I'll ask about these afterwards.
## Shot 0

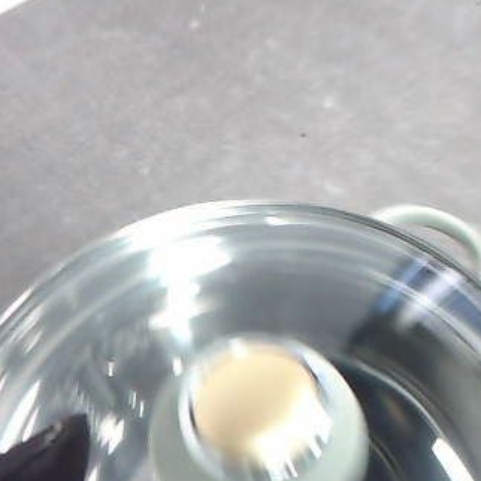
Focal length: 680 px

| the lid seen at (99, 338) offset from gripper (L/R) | Left: 91 mm. |
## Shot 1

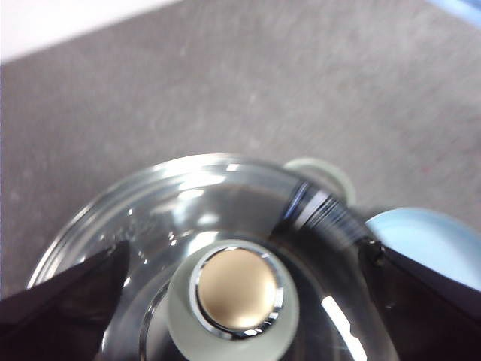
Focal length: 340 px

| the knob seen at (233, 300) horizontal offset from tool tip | Left: 6 mm. |
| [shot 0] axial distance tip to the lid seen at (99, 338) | 142 mm. |
